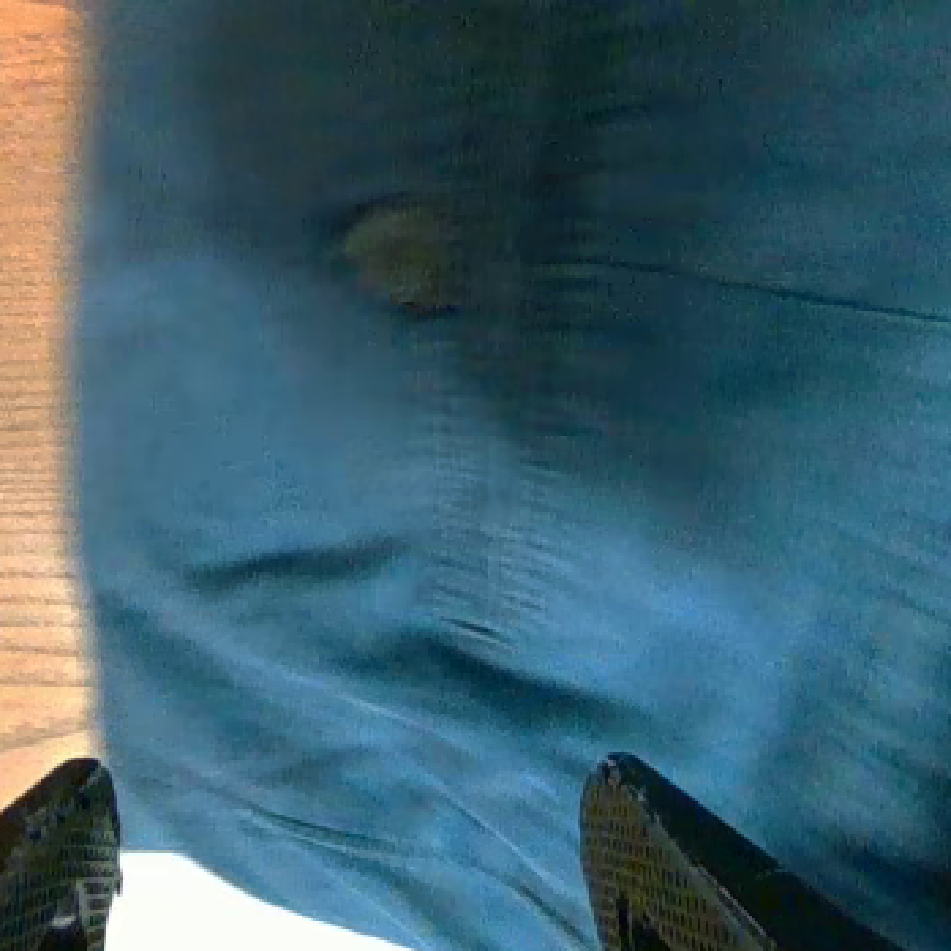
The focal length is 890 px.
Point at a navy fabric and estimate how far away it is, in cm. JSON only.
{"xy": [737, 508], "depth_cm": 23.7}
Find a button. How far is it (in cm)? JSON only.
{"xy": [396, 246], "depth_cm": 22.6}
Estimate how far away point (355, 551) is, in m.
0.245
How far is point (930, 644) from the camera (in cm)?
23.8
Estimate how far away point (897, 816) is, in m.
0.252
